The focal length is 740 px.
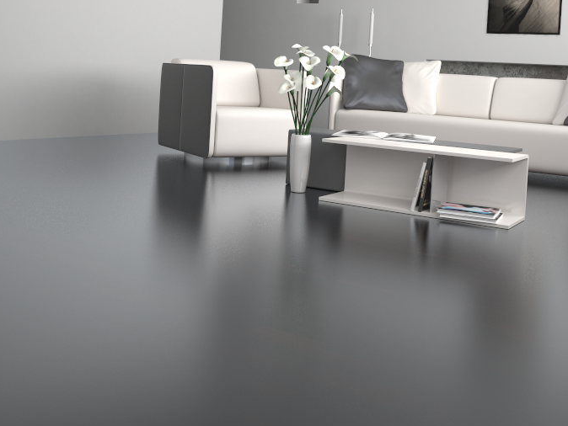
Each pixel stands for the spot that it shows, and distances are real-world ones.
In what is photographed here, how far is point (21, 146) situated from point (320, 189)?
8.09 feet

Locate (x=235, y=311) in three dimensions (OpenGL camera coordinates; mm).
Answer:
(-127, -255, -2048)

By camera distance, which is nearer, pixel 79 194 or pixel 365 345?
pixel 365 345

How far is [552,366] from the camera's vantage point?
5.80ft

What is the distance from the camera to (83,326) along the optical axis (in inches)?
74.2

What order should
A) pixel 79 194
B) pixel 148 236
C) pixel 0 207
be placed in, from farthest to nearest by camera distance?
pixel 79 194 → pixel 0 207 → pixel 148 236

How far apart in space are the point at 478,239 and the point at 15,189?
86.5 inches

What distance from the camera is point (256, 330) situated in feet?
6.28

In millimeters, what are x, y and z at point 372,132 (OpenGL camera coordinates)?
(497, 446, -4130)

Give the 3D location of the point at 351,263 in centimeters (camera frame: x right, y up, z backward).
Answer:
(23, -17, -261)

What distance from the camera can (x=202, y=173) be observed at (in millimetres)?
4565

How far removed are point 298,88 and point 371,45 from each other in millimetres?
4317

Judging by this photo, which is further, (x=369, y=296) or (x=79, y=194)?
(x=79, y=194)

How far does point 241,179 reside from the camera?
4.38 m

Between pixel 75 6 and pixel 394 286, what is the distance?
15.2 feet

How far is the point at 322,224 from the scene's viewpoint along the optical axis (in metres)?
3.23

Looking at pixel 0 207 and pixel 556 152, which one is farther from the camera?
pixel 556 152

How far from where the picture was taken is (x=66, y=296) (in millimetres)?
2100

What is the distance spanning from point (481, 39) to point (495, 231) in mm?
4731

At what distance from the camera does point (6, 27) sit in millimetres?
5549

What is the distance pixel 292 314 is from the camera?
80.5 inches

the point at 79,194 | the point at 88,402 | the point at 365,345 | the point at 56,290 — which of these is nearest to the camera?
the point at 88,402

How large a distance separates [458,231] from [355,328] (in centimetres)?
140
